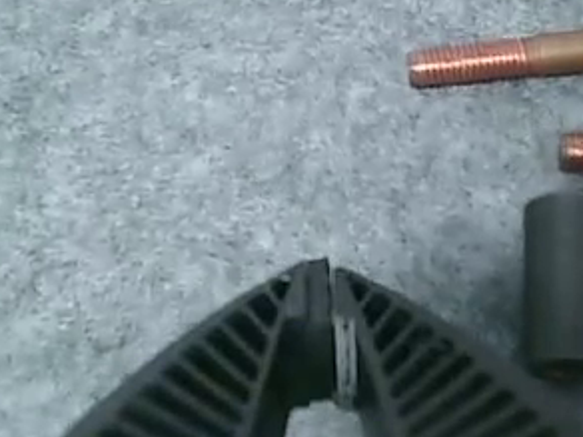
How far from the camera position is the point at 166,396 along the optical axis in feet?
0.336

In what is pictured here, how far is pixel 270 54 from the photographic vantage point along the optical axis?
0.529ft

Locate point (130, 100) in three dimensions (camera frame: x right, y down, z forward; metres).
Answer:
(-0.028, -0.021, 0.162)

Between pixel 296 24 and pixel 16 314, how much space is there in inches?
2.65

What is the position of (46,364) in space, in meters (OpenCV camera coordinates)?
(-0.037, 0.022, 0.147)

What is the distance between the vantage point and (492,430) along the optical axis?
9.4cm

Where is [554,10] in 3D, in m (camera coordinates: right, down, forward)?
(0.049, -0.039, 0.164)

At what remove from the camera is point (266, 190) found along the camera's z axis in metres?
0.155

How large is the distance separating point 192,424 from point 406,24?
90 millimetres

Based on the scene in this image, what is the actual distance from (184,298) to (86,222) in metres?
0.022

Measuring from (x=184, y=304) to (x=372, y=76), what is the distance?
0.051 m

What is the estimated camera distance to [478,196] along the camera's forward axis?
155 mm

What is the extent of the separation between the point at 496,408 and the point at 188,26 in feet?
0.315

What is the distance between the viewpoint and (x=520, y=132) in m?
0.158

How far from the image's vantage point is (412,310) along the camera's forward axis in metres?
0.114

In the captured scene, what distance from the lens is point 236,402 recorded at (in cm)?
10.4

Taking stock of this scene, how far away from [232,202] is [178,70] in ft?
0.090

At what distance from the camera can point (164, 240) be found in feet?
0.503
